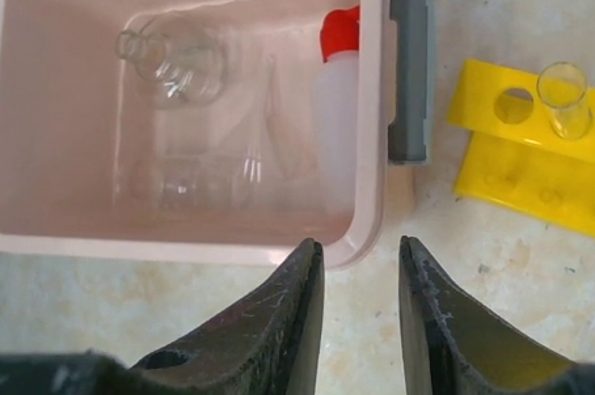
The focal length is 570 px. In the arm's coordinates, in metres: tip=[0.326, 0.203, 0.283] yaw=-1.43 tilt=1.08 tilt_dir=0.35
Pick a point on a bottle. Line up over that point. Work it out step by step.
Bottle: at (338, 103)
Going straight down, the gripper lands at: (507, 261)
Gap right in the picture: about -0.102 m
Gap up in the picture: about 0.107 m
Picture right, in the arm's axes = (cos(yaw), sin(yaw)) = (cos(-1.43), sin(-1.43)) = (0.140, -0.990)
Picture up, in the arm's axes = (-sin(yaw), cos(yaw)) = (0.990, 0.140)
Move = gap right * picture right + gap up * picture up = -0.102 * (0.140, -0.990) + 0.107 * (0.990, 0.140) = (0.092, 0.116) m
Target = tip + move = (0.326, 0.203) + (0.092, 0.116) = (0.418, 0.319) m
Length of the move = sqrt(0.092^2 + 0.116^2) = 0.148 m
Lined up before the move (within 0.02 m)? 0.148 >= 0.02, so no
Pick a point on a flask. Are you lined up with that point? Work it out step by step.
Flask: at (173, 64)
Going straight down, the gripper lands at: (507, 261)
Gap right in the picture: about -0.256 m
Gap up in the picture: about 0.160 m
Picture right, in the arm's axes = (cos(yaw), sin(yaw)) = (cos(-1.43), sin(-1.43)) = (0.140, -0.990)
Picture up, in the arm's axes = (-sin(yaw), cos(yaw)) = (0.990, 0.140)
Move = gap right * picture right + gap up * picture up = -0.256 * (0.140, -0.990) + 0.160 * (0.990, 0.140) = (0.123, 0.276) m
Target = tip + move = (0.326, 0.203) + (0.123, 0.276) = (0.449, 0.479) m
Length of the move = sqrt(0.123^2 + 0.276^2) = 0.302 m
Lined up (within 0.02 m)? 0.302 >= 0.02, so no
